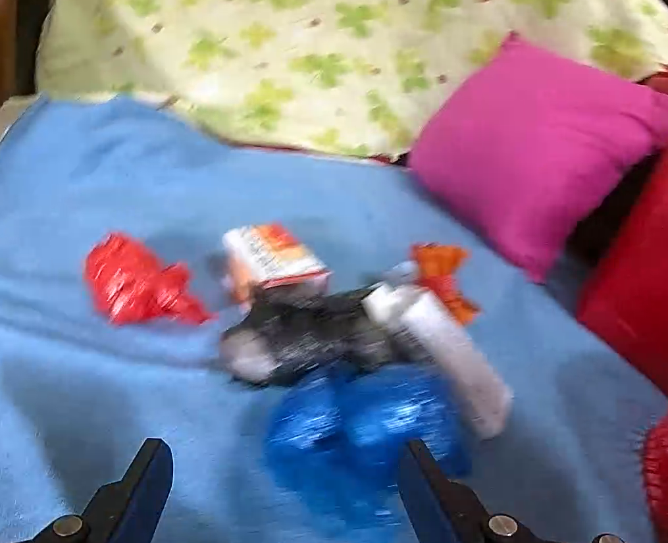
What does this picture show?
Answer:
Two dark gripper fingers are in front of a cluster of plastic-wrapped bundles and small packages on a blue cloth, with a pink cushion and a floral fabric behind.
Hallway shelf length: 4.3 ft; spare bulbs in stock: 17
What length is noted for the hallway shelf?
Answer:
4.3 ft
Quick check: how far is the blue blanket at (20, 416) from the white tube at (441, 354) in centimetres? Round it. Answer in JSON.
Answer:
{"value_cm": 26}
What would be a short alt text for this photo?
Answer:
Gripper facing assorted wrapped items
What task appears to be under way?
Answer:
A gripper seems to be about to pick up or sort small wrapped items.
